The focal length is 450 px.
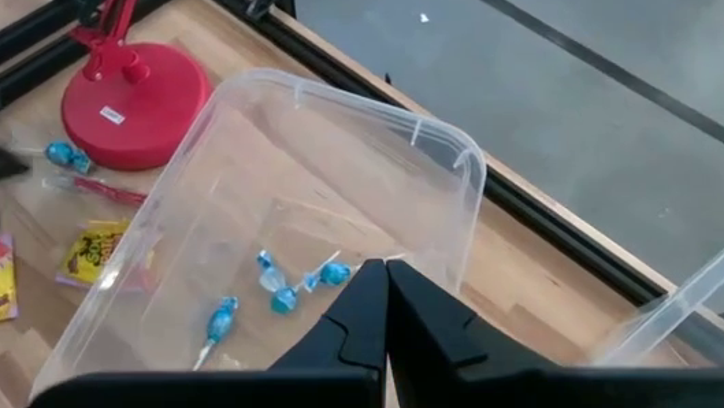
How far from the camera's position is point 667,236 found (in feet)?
4.757

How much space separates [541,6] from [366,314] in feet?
6.967

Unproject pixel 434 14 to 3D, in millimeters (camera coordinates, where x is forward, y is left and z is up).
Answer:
(1801, -291, 766)

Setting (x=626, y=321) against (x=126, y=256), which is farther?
(x=626, y=321)

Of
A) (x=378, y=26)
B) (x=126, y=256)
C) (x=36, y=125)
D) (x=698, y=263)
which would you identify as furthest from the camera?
(x=378, y=26)

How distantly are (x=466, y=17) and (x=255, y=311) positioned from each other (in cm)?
173.8

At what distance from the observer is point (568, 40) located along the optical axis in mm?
1799

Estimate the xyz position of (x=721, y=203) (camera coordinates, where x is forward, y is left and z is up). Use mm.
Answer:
(1522, -1209, 2)

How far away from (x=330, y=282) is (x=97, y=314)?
0.195 metres

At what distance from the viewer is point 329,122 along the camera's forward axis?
0.476 m

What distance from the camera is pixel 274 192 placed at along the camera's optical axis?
435 mm

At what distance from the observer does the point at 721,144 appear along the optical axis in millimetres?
1629

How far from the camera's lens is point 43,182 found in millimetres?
419

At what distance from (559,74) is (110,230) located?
1.719 m

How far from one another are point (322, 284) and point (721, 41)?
2.231m

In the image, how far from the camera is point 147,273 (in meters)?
0.390

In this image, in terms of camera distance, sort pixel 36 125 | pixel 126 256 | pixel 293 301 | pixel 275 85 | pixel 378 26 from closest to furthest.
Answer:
pixel 126 256 → pixel 275 85 → pixel 293 301 → pixel 36 125 → pixel 378 26

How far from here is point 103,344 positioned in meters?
0.361

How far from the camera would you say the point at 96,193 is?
0.419 m

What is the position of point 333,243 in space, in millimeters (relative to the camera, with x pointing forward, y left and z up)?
(418, 27, -37)

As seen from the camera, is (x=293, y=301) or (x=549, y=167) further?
(x=549, y=167)

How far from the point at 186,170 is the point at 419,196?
0.234 meters

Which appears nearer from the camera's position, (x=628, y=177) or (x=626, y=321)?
(x=626, y=321)
